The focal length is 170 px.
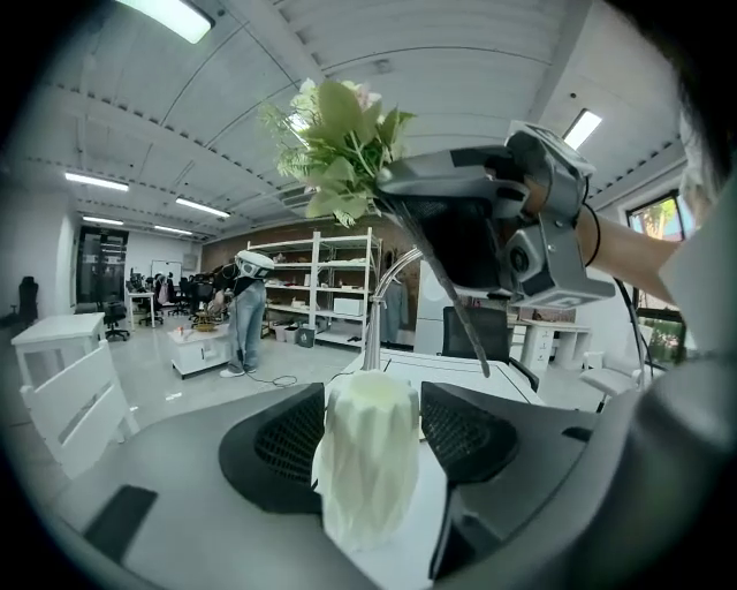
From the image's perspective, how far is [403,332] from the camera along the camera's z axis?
2.956 m

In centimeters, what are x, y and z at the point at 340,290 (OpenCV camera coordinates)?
(-48.0, -10.5, 266.2)

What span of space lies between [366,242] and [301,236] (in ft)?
5.790

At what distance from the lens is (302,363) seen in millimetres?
2120

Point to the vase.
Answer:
(369, 461)

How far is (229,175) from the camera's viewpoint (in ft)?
6.667

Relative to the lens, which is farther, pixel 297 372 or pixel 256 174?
pixel 256 174

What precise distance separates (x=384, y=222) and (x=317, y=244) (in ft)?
4.198

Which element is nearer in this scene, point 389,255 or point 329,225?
point 389,255

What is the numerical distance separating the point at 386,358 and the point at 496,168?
654 mm

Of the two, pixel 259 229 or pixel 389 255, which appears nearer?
pixel 389 255

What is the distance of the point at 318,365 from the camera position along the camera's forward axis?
211.6 cm

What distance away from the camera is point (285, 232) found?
12.231 ft

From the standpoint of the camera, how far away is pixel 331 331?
3.165 m

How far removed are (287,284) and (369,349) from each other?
315.3 cm

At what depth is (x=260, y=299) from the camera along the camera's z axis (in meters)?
1.626

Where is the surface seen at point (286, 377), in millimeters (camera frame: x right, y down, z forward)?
(-939, 880, 1712)

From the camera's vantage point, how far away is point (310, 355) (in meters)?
2.409
